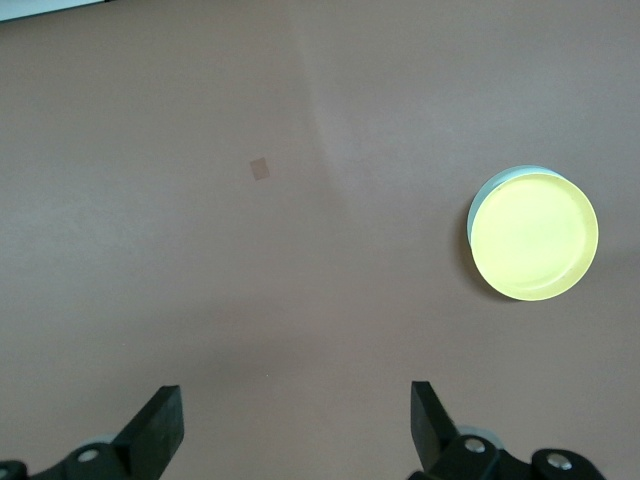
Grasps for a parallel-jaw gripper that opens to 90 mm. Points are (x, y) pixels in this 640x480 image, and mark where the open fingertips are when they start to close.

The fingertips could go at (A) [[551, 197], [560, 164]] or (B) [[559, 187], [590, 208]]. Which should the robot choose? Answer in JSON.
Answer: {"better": "A", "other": "finger_hits_object"}

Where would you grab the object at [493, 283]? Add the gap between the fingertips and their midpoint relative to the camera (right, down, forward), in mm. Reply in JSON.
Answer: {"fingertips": [[518, 304], [522, 282]], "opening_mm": 35, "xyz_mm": [302, 75, 589]}

